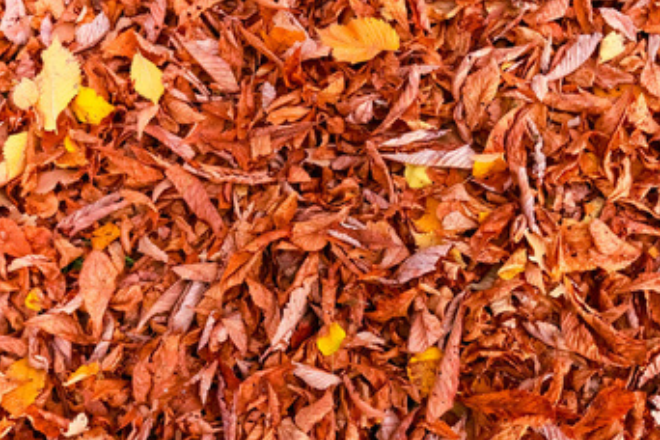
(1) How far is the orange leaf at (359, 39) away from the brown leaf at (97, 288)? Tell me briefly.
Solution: The distance is about 39.3 cm.
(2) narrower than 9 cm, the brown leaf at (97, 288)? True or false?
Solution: True.
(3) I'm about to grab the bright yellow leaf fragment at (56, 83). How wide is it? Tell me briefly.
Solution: My estimate is 4.7 cm.
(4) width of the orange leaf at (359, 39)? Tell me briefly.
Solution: I'd estimate 4.7 cm.
